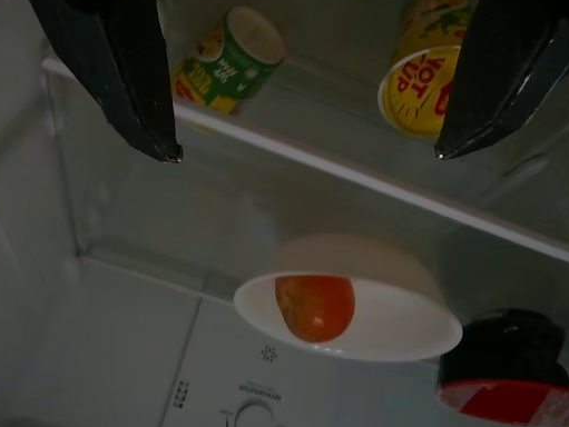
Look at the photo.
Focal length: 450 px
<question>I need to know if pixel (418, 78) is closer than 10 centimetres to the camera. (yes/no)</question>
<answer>no</answer>
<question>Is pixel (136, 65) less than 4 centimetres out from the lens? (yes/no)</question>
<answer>no</answer>
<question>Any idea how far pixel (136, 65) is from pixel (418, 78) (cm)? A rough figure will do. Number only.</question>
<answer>21</answer>
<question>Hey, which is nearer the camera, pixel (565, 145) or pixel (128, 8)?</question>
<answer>pixel (128, 8)</answer>
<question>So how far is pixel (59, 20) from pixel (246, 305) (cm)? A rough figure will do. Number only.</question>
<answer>29</answer>
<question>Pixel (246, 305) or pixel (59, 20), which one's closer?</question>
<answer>pixel (59, 20)</answer>
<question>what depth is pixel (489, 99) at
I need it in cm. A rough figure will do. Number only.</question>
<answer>8</answer>
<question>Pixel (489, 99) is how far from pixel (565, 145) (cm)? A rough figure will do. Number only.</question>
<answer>37</answer>
